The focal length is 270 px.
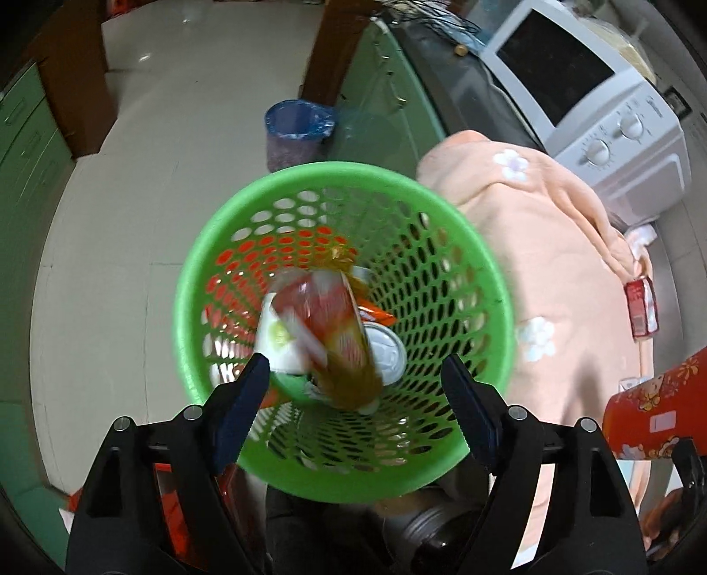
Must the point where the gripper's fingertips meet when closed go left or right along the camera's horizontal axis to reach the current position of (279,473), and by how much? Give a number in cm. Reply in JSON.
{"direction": "left", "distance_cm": 4.9}

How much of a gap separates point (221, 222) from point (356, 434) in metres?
0.229

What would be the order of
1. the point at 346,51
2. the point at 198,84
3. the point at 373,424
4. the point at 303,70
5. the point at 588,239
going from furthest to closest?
the point at 303,70
the point at 198,84
the point at 346,51
the point at 588,239
the point at 373,424

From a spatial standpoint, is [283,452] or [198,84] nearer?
[283,452]

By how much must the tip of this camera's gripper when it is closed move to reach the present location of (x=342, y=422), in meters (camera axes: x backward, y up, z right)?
(-0.152, -0.120, -0.015)

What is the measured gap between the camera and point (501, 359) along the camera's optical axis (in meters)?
0.205

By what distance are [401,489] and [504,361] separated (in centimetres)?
13.5

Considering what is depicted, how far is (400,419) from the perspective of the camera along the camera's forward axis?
0.839ft

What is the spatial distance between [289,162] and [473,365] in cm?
96.4

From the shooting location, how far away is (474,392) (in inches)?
3.23

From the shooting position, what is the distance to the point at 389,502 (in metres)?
0.586

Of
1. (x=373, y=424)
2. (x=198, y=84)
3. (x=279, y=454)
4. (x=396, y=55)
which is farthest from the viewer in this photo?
(x=198, y=84)

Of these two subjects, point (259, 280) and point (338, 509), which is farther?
point (338, 509)

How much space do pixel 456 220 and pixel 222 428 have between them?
0.237m

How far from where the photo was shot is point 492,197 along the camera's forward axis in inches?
9.31

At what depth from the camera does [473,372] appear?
227 millimetres

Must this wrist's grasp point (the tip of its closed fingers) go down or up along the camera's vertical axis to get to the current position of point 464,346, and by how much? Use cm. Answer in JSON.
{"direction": "down", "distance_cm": 2.6}

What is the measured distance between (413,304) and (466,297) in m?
0.087

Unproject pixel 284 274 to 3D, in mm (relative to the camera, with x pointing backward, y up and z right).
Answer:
(-324, 14, -87)

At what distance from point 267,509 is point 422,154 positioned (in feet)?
2.610

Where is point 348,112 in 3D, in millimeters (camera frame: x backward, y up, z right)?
(-738, 550, -25)

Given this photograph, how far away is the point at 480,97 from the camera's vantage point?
328 mm

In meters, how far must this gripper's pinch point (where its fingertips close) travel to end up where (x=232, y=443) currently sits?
0.074

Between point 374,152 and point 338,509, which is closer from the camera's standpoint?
point 374,152

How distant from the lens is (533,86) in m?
0.305

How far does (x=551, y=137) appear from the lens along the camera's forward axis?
0.296m

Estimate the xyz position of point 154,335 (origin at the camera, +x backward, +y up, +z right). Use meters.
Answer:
(-0.715, -0.164, -0.671)
